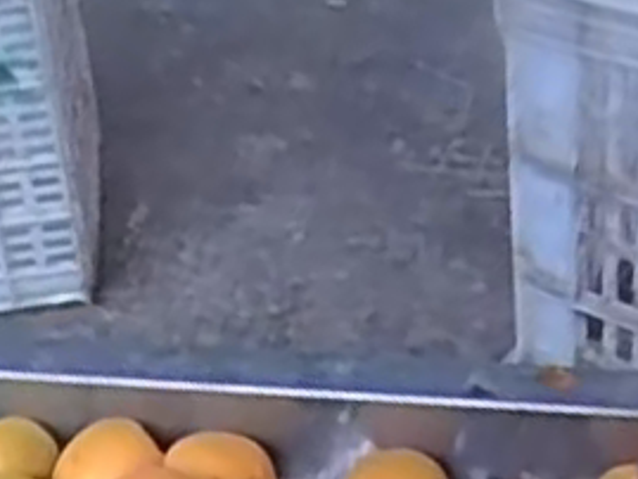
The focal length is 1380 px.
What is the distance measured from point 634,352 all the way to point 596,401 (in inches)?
7.44

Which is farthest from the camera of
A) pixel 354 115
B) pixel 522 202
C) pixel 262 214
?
pixel 354 115

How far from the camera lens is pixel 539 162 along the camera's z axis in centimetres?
70.5

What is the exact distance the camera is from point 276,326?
1343 mm

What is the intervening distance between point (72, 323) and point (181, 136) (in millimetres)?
317

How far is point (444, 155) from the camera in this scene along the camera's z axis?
1.523 metres

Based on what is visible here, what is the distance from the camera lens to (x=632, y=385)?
1.810 feet

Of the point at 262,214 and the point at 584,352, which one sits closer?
the point at 584,352

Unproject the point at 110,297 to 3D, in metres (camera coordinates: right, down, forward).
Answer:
(-0.206, 0.057, 1.369)

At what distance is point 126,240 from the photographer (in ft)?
4.704

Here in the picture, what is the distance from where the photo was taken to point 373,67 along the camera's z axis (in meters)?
1.673

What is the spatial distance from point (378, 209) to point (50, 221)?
0.364 m

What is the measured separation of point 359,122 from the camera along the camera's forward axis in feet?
5.271

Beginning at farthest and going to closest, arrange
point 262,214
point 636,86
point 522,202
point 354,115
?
point 354,115 → point 262,214 → point 522,202 → point 636,86

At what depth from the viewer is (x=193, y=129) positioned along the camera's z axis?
5.218 feet

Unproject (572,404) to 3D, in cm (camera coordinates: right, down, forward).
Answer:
(10.0, 6.4, 55.4)

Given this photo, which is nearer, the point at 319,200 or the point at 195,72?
the point at 319,200

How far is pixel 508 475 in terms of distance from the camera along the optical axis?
58.0 centimetres

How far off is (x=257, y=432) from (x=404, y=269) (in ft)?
2.639

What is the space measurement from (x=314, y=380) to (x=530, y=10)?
8.18 inches

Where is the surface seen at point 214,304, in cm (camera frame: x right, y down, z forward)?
(-10.2, 6.3, 135.6)

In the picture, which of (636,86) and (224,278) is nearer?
(636,86)

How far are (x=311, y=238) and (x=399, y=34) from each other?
15.72 inches
